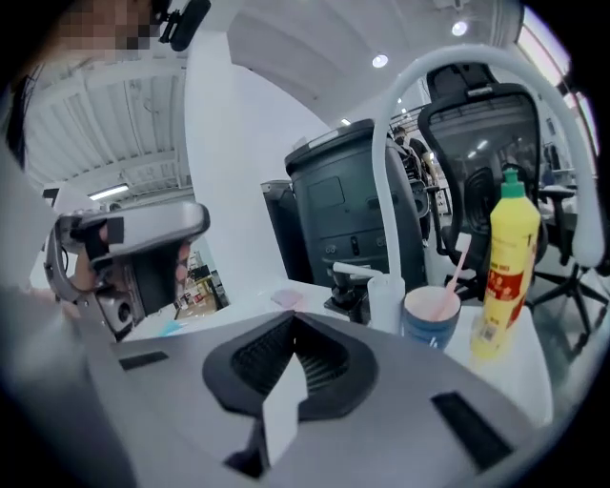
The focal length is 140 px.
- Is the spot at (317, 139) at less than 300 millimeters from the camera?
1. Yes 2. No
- 2
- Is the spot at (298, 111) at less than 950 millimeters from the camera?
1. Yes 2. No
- 2
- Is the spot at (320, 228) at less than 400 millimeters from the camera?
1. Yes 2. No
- 2
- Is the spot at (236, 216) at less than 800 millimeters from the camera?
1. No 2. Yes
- 2
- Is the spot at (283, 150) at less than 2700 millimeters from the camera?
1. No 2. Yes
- 2
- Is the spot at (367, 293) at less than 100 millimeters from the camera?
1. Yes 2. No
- 2
